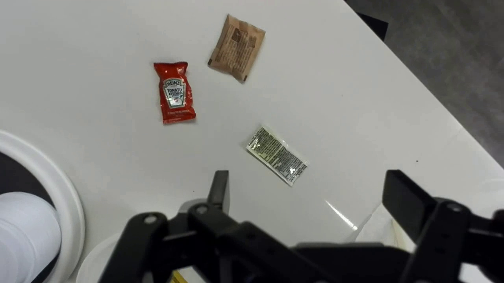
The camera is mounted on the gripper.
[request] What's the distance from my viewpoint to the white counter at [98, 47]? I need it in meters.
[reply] It's about 0.327 meters away.
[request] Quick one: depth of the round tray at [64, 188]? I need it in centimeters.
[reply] It's roughly 32.8 centimeters from the lens.
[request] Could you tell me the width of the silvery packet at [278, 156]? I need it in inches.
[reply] roughly 1.4 inches
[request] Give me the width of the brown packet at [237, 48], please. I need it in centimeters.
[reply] About 4.9 centimeters, judging by the image.
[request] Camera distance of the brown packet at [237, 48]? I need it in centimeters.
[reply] About 33.6 centimeters from the camera.
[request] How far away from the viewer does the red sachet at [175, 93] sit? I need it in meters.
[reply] About 0.334 meters.
